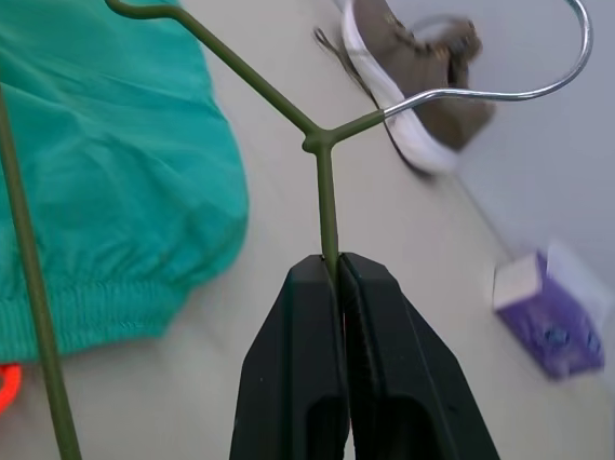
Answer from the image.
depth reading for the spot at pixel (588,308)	51.8 centimetres
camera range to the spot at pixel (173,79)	29.1 centimetres
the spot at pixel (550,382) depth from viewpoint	53.0 centimetres
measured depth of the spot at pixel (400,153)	53.2 centimetres
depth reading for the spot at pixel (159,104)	26.6 centimetres
